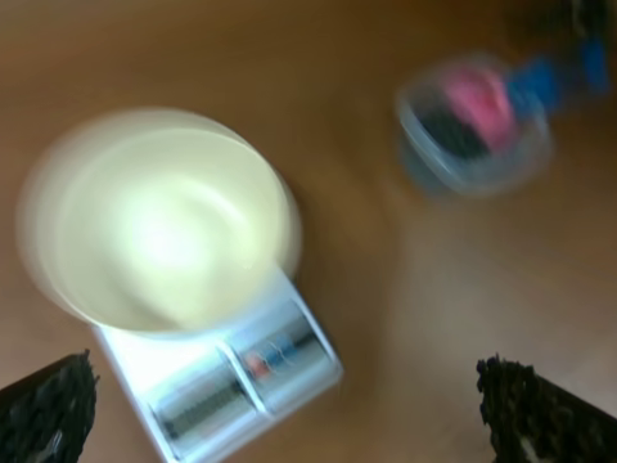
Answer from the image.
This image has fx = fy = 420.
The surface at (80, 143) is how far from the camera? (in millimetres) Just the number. 399
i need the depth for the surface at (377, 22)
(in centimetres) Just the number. 56.2
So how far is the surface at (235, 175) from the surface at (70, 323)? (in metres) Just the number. 0.181
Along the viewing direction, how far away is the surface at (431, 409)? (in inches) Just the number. 14.5
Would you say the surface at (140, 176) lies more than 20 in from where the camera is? no
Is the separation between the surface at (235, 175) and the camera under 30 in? yes
